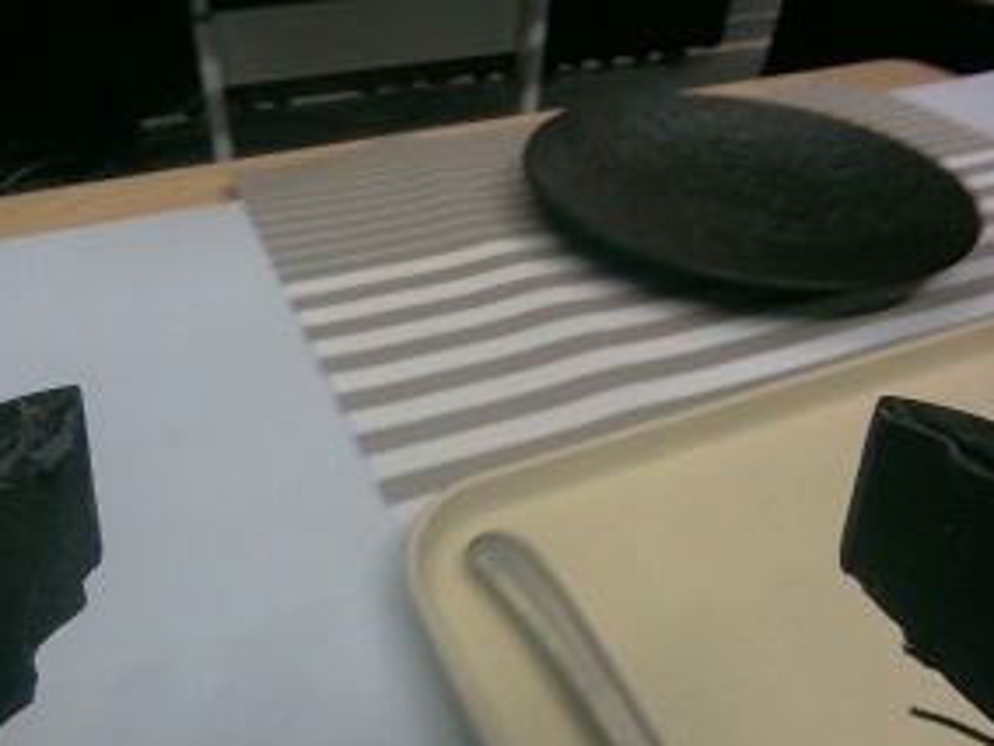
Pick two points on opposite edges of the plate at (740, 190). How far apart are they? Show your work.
Actual size ≈ 20.2 cm
Opposite edges: (527, 151), (978, 233)
Size in the image = √((978 − 527)² + (233 − 151)²) = 458 px
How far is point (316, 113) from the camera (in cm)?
214.5
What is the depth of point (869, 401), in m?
0.27
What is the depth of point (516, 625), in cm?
20.2
